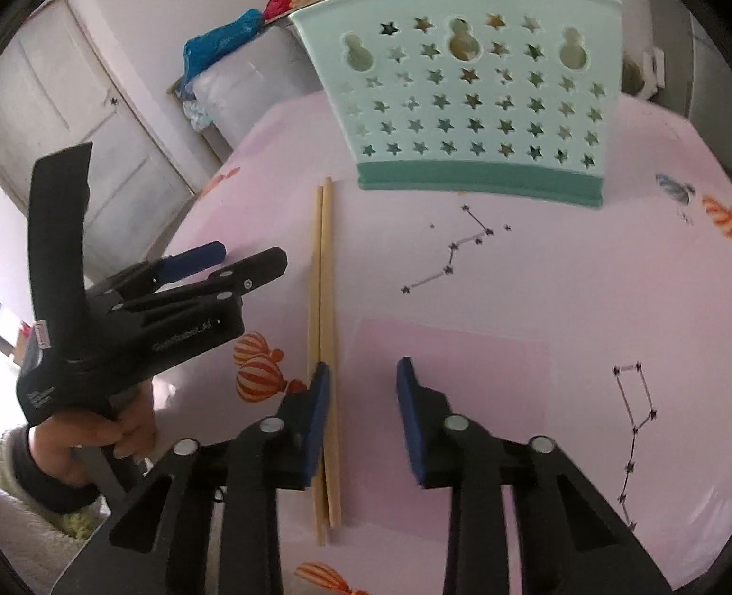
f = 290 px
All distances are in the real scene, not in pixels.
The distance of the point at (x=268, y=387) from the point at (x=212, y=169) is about 167 centimeters.
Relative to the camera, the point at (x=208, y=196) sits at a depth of 30 centimeters.
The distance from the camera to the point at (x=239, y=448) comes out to 6 centimeters.
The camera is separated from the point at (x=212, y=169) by 138 centimeters.
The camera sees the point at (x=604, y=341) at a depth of 11 centimeters.
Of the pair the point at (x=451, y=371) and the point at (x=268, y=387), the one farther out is the point at (x=268, y=387).
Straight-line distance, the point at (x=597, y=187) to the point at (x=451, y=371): 16 centimeters.
